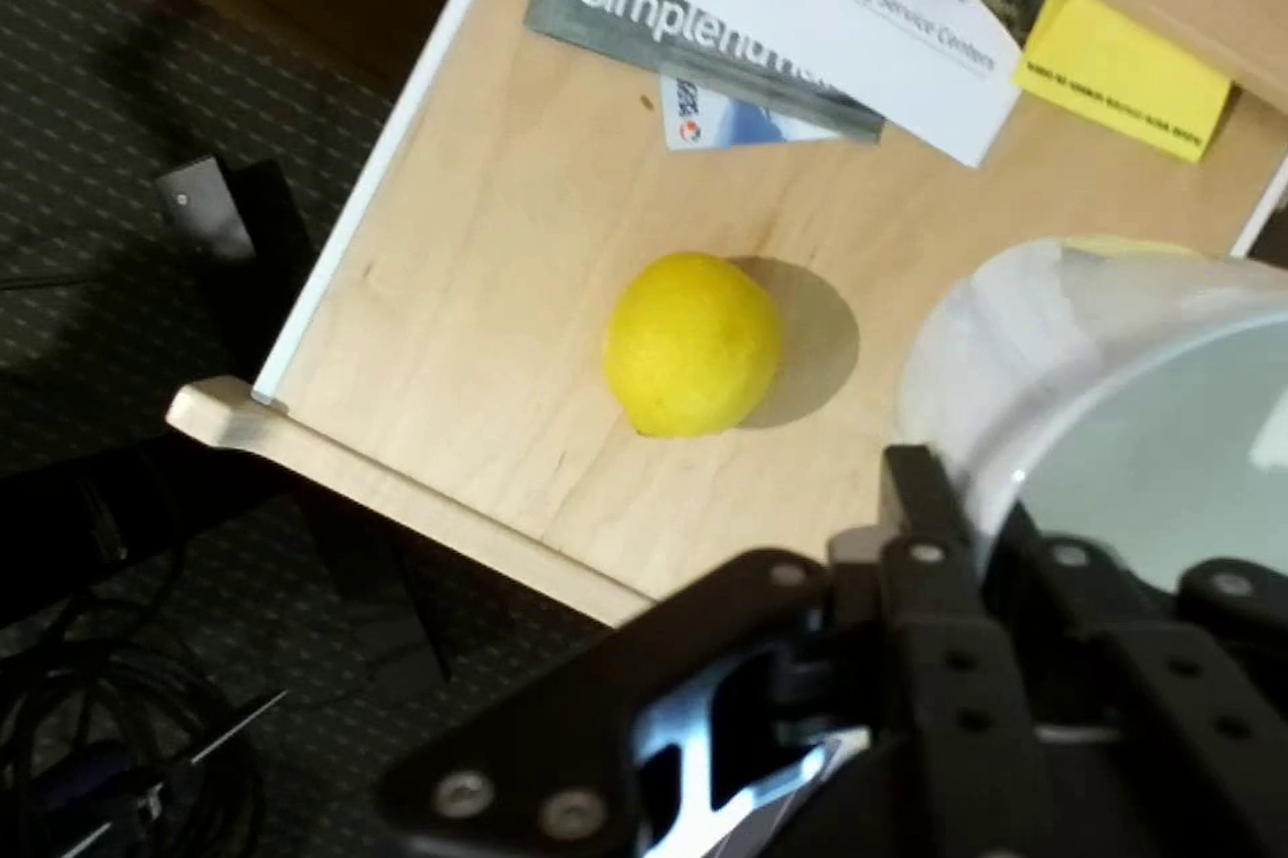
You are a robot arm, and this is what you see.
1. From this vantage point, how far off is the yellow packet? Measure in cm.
41.1
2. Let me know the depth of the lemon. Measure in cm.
36.6
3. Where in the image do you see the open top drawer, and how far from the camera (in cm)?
(492, 274), 41.6 centimetres
